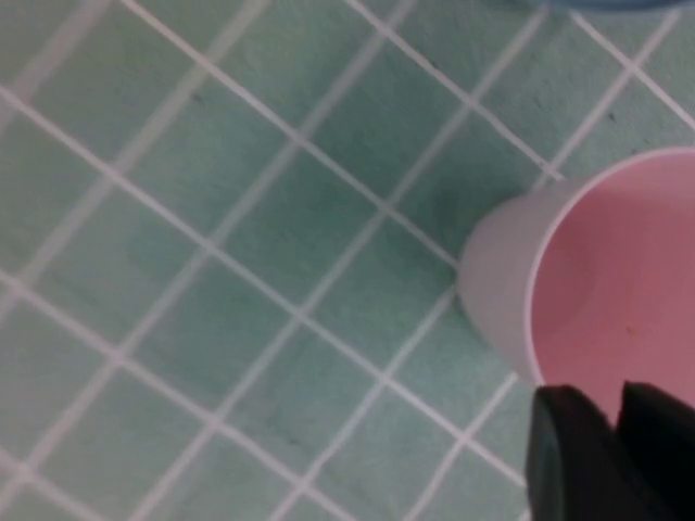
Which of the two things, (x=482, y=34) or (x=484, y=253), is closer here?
(x=484, y=253)

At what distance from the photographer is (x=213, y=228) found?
0.230 metres

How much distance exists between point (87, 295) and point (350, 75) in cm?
11.7

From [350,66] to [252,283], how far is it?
83mm

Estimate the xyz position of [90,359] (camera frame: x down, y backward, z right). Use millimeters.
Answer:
(31, -226, -88)

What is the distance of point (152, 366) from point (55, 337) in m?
0.033

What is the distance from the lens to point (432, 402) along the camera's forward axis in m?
0.241

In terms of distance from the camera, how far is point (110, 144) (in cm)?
22.5

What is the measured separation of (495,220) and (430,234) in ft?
0.095

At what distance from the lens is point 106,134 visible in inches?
8.87

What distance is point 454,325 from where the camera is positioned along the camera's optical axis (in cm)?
23.9

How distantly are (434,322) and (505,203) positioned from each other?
49mm

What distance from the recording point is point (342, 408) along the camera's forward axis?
238mm

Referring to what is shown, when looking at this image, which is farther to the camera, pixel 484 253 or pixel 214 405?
pixel 214 405

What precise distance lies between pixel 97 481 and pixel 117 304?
6.1 centimetres

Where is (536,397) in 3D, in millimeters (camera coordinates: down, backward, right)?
(22, -110, 31)

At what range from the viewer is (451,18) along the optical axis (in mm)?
231

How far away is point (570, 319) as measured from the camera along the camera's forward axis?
23.9 centimetres

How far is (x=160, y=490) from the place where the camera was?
0.231m

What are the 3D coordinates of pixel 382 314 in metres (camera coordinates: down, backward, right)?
(0.017, -0.237, 0.012)
